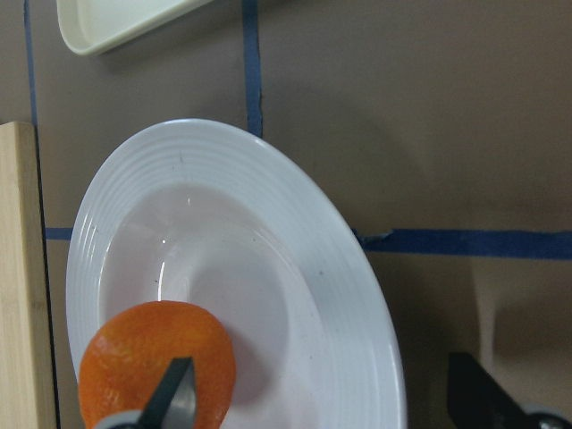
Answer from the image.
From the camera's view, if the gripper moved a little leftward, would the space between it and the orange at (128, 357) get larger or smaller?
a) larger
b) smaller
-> b)
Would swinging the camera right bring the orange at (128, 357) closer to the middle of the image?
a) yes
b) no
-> b)
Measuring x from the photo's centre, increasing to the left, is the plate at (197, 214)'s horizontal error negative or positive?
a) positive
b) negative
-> a)
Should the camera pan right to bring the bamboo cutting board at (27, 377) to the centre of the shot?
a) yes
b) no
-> b)
